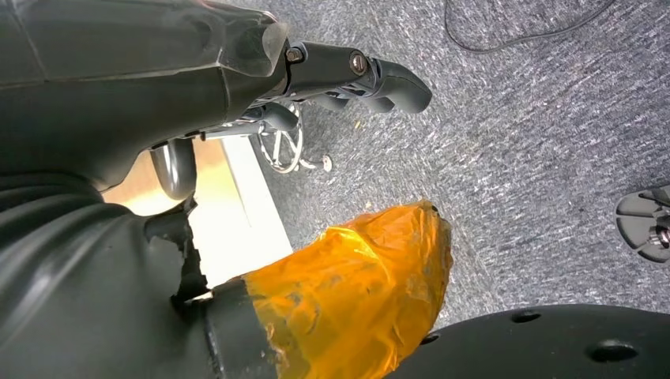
Operator: Which object has the greater depth, the spot at pixel 663,199 or the spot at pixel 619,243? Tell me briefly.
Robot: It's the spot at pixel 619,243.
Operator: Measure how far the spot at pixel 663,199 and the spot at pixel 562,83 are from each other. Tell me briefly.
Robot: Best guess: 8.0 inches.
Operator: camera to the spot at pixel 354,25 longer than camera to the spot at pixel 506,20? True or false?
Robot: true
Operator: Please tell me the depth of the spot at pixel 562,83 as seen from the camera. Tell me briefly.
Robot: Somewhere near 19.9 inches.
Operator: Is the spot at pixel 223,189 farther from the camera than the spot at pixel 323,139? True or false?
Robot: true
